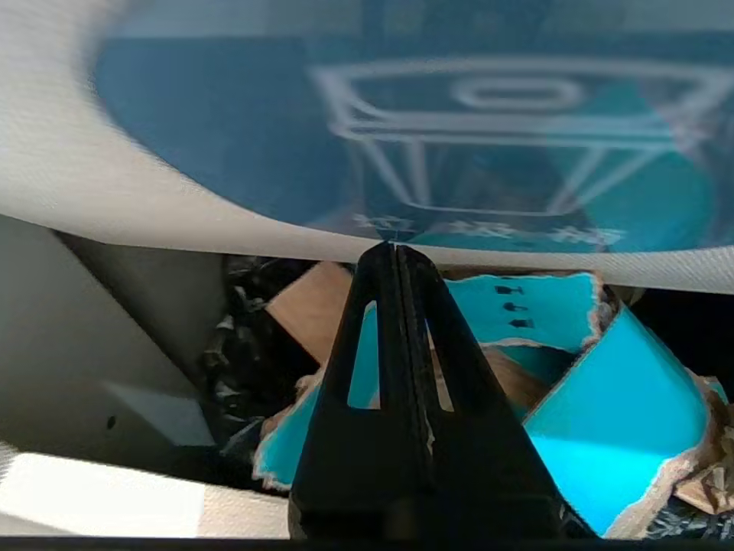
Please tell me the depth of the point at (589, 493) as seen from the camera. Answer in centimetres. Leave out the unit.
16.4
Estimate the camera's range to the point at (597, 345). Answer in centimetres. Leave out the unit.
16.3
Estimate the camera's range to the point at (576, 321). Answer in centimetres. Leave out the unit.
15.6
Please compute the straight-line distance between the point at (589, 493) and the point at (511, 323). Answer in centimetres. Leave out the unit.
6.2
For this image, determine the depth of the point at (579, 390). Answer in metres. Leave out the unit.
0.163
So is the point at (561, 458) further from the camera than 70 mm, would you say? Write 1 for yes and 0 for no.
1
